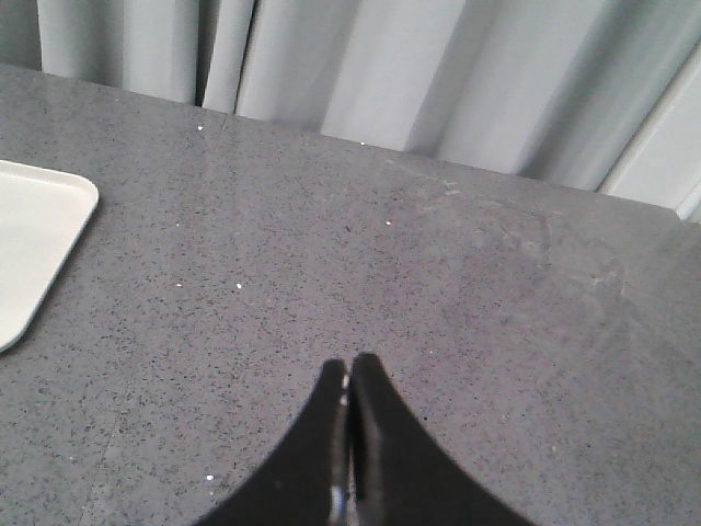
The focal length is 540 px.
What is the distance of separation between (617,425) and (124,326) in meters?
0.436

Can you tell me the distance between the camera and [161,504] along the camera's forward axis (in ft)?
1.155

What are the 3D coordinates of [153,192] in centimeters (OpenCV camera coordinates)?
(-20.2, -6.1, 56.7)

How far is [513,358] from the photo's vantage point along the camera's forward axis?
1.697 ft

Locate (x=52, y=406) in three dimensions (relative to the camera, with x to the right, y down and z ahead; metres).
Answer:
(-0.206, 0.109, 0.381)

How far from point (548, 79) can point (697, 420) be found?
425 millimetres

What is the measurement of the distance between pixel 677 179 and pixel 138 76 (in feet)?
2.457

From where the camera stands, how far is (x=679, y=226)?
781 millimetres

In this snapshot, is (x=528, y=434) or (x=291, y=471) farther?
(x=528, y=434)

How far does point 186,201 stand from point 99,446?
27.3cm

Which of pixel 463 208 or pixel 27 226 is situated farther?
pixel 463 208

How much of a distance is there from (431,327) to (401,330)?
0.107 ft

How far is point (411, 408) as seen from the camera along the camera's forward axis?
0.451 metres

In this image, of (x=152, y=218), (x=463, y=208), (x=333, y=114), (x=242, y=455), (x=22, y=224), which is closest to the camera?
(x=242, y=455)

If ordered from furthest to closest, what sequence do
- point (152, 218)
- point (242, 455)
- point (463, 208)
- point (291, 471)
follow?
1. point (463, 208)
2. point (152, 218)
3. point (242, 455)
4. point (291, 471)

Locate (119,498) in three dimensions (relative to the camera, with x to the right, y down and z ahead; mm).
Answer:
(-146, 159, 349)

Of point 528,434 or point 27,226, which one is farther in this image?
point 27,226

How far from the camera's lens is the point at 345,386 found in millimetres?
99

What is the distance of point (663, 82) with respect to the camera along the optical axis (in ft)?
2.276

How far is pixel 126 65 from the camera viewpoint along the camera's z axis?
69.1 centimetres

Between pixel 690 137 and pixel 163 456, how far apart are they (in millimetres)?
743

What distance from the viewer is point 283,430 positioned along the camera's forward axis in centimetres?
40.9

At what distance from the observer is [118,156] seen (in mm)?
594
